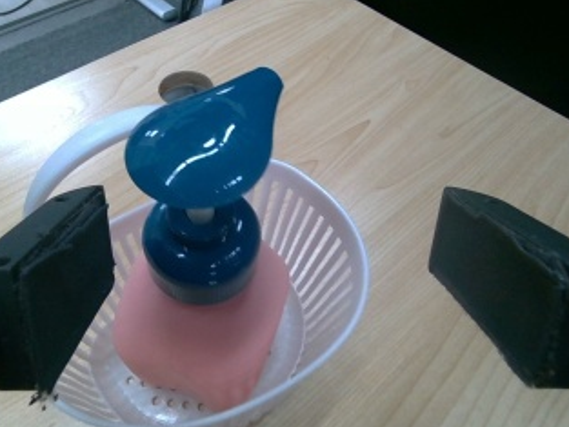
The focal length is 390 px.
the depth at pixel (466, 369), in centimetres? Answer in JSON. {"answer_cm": 24.5}
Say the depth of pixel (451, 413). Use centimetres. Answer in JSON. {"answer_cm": 22.9}
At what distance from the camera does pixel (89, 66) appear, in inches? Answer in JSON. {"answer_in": 13.7}
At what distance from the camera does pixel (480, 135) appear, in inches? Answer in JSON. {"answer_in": 14.2}
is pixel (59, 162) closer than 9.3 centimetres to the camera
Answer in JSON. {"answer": false}
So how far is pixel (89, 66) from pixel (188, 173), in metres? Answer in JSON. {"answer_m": 0.334}
